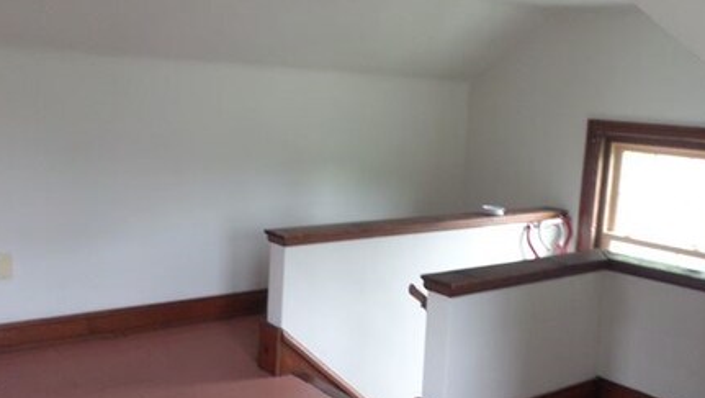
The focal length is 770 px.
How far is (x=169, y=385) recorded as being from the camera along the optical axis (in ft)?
12.3

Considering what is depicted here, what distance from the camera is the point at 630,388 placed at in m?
3.60

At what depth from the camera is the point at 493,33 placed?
547 centimetres

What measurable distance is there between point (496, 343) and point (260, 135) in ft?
7.56

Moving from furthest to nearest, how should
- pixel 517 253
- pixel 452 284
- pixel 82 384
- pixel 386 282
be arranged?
pixel 517 253 > pixel 386 282 > pixel 82 384 > pixel 452 284

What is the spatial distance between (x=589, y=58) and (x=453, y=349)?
9.70ft

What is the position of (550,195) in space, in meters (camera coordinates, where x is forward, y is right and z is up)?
(5.62, 1.45, 0.02)

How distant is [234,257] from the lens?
4.91 metres

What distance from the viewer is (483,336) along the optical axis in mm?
3205

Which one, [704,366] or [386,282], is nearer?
[704,366]

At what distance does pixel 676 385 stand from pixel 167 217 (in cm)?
291

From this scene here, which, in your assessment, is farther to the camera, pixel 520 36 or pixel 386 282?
pixel 520 36

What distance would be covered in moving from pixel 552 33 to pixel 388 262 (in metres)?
2.28

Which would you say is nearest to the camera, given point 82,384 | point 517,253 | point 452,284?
point 452,284

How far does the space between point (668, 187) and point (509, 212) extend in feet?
3.38

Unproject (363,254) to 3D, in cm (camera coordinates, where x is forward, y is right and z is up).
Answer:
(426, 6, -31)

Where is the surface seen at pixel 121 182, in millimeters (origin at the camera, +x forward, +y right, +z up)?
(4420, -1322, 94)

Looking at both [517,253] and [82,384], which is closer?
[82,384]

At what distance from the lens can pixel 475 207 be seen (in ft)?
20.4

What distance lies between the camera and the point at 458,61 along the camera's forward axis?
5693mm

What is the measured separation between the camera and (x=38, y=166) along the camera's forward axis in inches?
162

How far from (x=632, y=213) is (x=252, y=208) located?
8.36ft

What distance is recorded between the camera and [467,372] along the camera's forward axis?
125 inches
